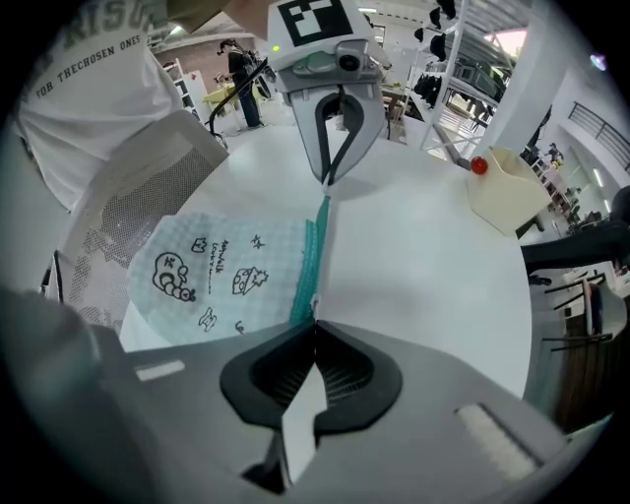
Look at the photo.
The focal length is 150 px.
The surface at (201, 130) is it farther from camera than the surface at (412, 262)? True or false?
True.
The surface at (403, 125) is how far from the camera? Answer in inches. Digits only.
78.1
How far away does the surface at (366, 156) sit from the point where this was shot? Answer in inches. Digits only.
8.9
